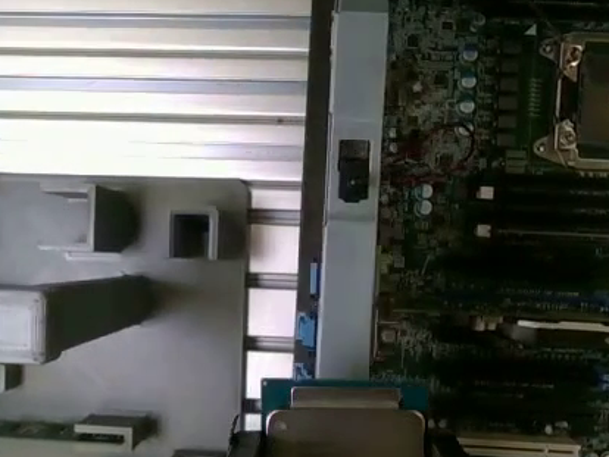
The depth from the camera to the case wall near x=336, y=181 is 18.7 cm.
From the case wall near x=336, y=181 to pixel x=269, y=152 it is 18.0 cm.
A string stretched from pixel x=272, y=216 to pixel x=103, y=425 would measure 16.0 cm.
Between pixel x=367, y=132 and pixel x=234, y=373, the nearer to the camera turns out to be pixel x=367, y=132.
